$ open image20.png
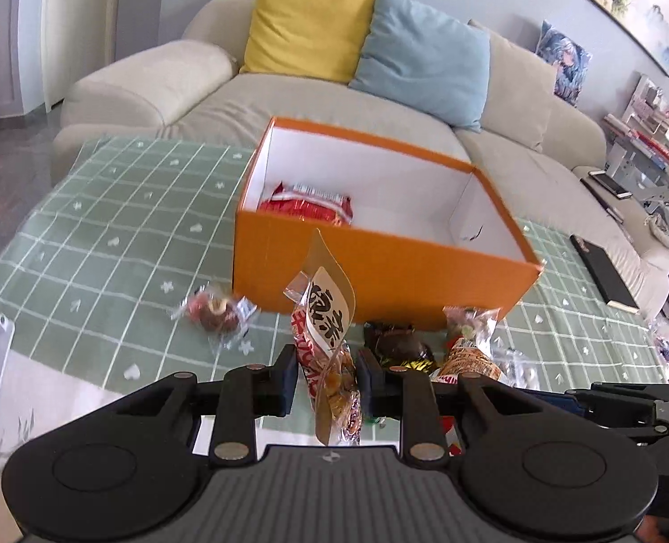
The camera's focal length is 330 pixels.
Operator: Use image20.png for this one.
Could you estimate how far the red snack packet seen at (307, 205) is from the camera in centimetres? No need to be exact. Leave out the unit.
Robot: 41
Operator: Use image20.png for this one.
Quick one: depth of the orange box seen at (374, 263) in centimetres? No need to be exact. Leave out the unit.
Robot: 27
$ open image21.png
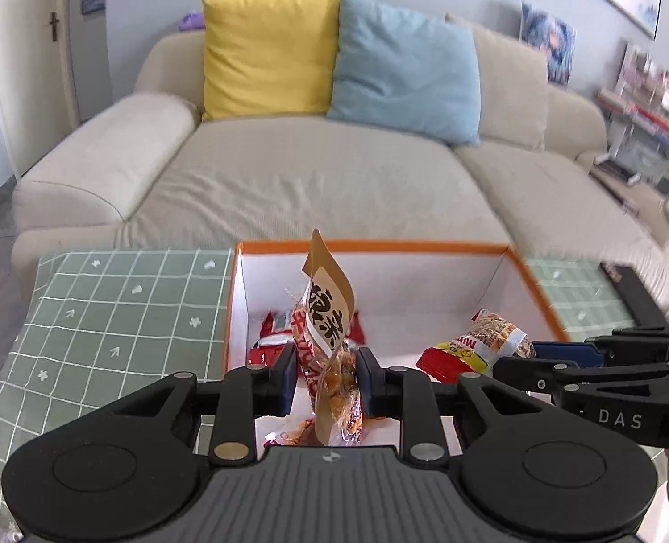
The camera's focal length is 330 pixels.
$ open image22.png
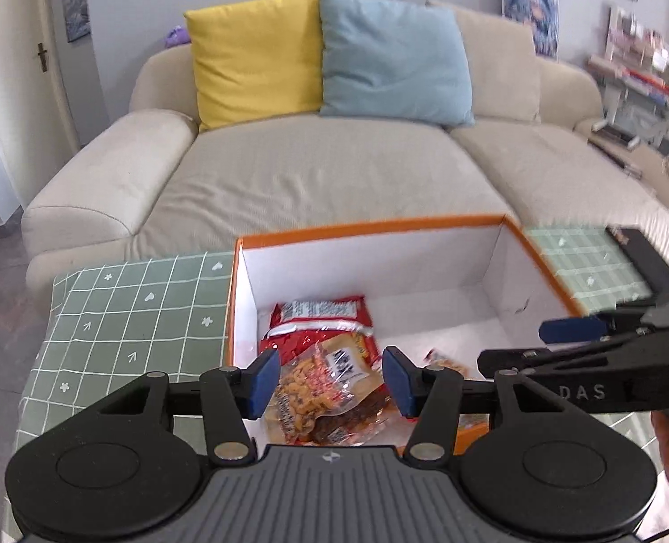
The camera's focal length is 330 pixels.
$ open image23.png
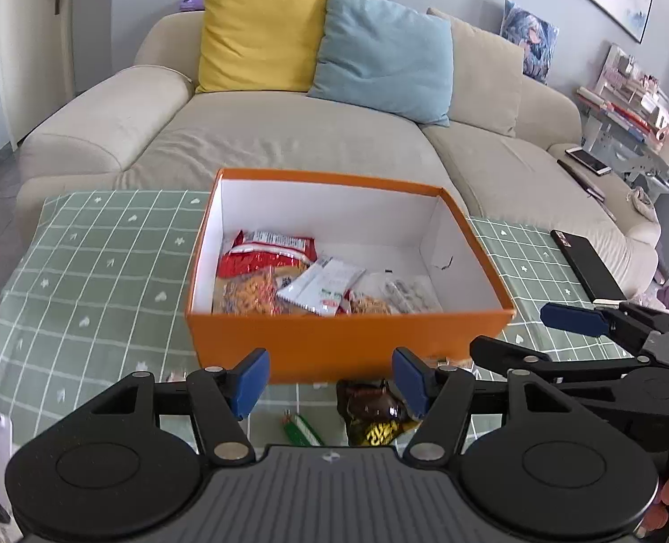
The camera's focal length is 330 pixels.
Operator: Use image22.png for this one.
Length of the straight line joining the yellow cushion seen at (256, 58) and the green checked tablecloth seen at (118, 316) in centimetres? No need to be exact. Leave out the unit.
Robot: 78
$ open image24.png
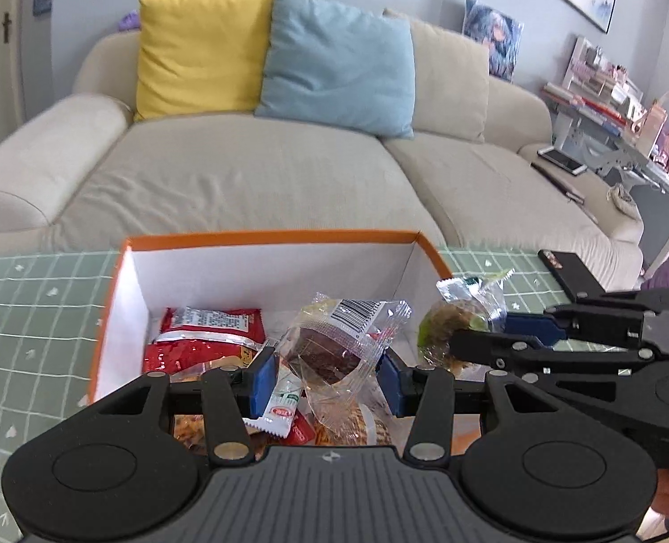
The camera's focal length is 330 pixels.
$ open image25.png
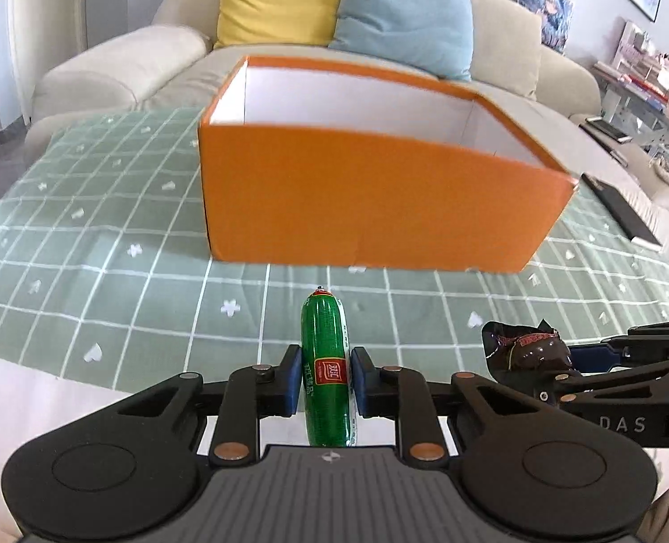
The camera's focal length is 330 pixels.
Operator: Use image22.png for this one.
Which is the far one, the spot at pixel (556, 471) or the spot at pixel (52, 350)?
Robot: spot at pixel (52, 350)
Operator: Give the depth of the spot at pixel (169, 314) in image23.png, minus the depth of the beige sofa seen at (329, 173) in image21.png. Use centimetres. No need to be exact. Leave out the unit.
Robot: -28
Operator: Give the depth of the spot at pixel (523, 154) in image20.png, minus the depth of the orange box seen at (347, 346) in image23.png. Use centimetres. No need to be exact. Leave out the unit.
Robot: 65
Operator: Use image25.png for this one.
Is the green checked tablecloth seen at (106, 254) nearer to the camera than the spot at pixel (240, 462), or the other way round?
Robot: spot at pixel (240, 462)
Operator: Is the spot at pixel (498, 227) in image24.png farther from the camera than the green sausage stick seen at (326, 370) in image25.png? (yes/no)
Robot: Yes
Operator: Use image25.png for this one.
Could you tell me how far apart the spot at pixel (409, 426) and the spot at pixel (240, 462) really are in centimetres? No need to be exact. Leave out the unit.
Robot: 4
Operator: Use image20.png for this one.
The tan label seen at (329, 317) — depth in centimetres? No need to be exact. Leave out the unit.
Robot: 14
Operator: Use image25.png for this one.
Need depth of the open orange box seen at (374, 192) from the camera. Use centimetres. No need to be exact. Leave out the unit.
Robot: 22
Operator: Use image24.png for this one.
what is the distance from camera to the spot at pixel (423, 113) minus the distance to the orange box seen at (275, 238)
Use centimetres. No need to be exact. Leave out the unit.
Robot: 64
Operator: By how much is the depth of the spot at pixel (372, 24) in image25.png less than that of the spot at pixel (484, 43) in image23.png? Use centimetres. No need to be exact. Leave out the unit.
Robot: 13
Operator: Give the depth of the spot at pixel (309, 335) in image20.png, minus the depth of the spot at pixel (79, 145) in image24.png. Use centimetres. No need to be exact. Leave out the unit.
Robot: -41
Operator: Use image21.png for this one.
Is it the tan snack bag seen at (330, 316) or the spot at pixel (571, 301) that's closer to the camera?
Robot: tan snack bag seen at (330, 316)
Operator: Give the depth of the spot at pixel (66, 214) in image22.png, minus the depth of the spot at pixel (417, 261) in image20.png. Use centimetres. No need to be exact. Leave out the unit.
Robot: 21
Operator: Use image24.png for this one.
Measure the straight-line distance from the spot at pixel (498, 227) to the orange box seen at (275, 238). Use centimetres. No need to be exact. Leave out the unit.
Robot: 52
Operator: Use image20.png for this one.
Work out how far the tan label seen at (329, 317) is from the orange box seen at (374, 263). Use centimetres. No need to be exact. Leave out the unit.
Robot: 14
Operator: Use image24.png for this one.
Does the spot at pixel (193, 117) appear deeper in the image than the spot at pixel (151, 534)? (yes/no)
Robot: Yes
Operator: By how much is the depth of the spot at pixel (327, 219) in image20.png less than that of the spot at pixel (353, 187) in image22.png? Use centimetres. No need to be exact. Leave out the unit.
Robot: 18
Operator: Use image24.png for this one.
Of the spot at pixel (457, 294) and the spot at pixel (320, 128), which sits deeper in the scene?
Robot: spot at pixel (320, 128)
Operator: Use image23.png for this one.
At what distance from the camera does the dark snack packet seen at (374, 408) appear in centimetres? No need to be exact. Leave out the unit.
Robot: 29
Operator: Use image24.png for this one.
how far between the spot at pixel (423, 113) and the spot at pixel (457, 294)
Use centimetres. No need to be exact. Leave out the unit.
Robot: 95
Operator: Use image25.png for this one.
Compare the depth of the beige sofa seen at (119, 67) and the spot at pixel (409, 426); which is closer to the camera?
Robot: spot at pixel (409, 426)
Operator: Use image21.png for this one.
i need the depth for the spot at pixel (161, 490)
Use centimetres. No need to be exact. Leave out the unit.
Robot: 4
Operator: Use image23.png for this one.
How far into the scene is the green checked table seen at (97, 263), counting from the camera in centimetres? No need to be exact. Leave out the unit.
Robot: 37
